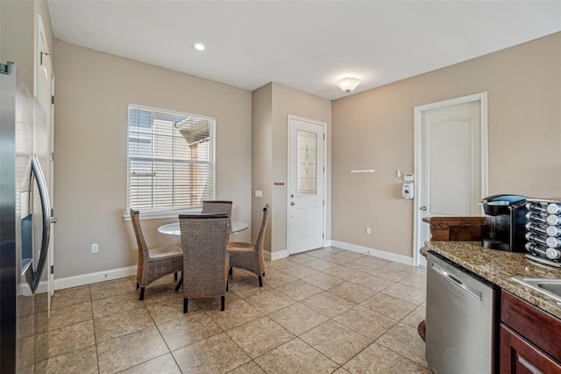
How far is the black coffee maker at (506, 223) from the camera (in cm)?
159.4
